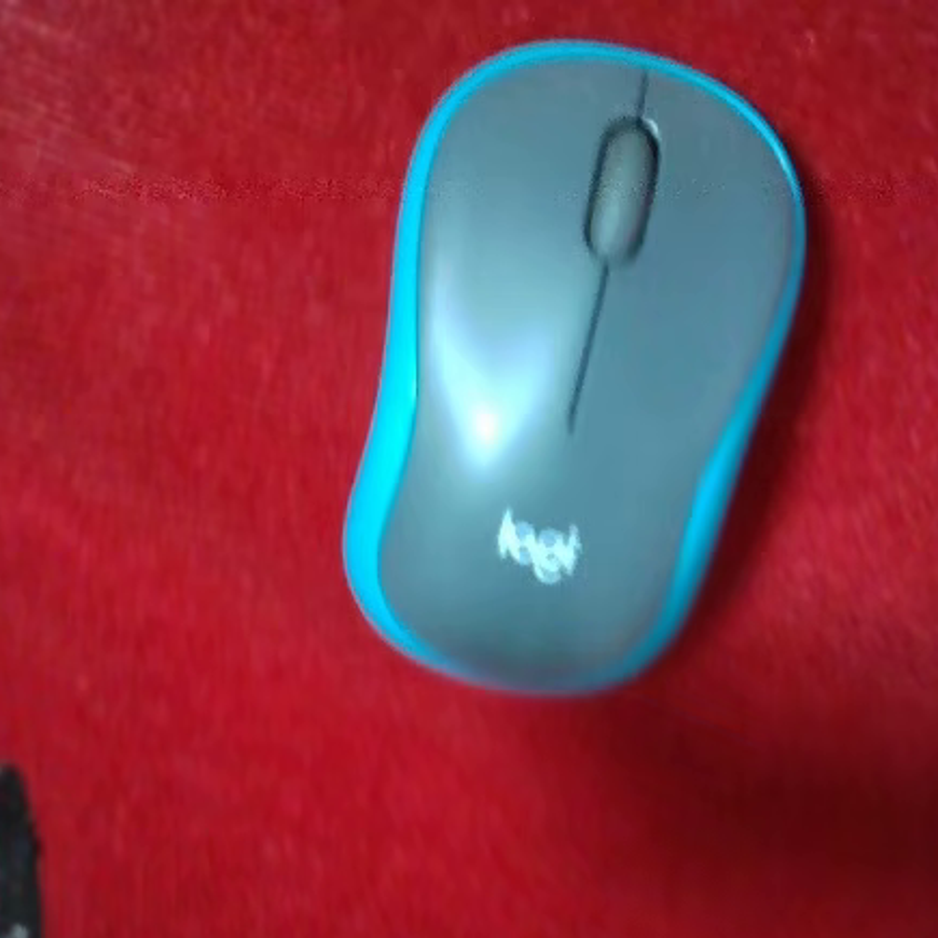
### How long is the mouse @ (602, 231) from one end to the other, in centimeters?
9.6

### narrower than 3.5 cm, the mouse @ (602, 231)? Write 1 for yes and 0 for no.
0

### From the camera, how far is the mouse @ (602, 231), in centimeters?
17.9

